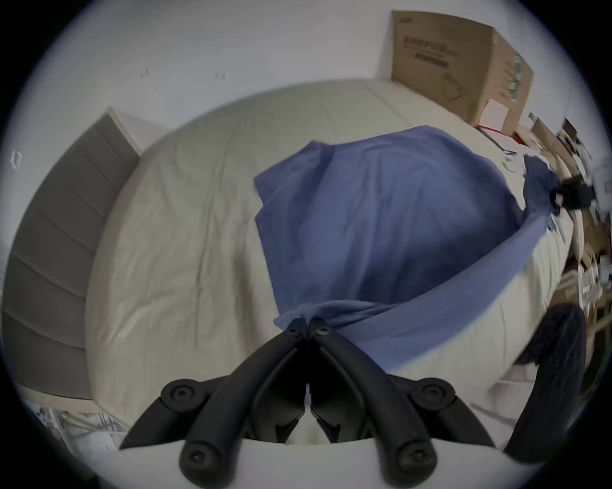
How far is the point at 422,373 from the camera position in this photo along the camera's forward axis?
5.65 inches

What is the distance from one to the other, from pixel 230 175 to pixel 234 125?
292mm

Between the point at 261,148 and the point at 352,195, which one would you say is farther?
the point at 261,148

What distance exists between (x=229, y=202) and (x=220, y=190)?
51 mm

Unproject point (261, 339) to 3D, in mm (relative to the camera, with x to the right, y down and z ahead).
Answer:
(-54, 114, 196)

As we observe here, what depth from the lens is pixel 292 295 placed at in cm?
21.3

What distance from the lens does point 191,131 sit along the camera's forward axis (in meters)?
0.56

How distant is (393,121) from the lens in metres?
0.39

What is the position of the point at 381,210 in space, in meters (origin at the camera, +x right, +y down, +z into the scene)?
(0.111, -0.051, 0.249)

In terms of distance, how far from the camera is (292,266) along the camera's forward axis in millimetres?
231

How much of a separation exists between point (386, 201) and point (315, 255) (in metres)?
0.14

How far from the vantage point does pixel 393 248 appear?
0.22m

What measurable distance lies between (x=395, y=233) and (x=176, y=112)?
1.06 meters

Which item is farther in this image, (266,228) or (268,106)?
(268,106)

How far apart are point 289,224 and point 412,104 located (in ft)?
2.29

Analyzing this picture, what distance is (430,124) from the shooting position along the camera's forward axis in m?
0.39

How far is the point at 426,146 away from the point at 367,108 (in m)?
0.27

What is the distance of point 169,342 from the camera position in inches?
7.88

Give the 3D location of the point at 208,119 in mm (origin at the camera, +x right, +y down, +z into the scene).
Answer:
(-423, -545, 586)

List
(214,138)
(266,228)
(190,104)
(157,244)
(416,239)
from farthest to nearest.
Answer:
(190,104)
(214,138)
(157,244)
(266,228)
(416,239)

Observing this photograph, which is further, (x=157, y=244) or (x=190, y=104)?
(x=190, y=104)

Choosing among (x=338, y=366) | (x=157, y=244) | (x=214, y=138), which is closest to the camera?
(x=338, y=366)

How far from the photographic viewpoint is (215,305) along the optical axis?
0.22m
